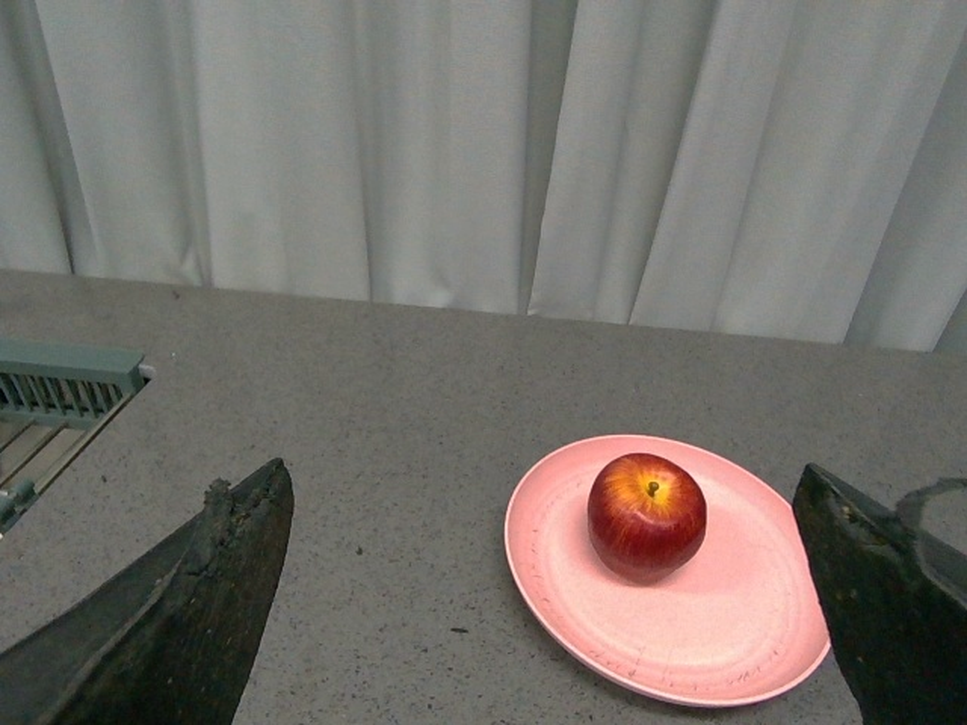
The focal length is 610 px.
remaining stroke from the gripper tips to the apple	20.9 cm
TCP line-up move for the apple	right: 9.5 cm and down: 20.6 cm
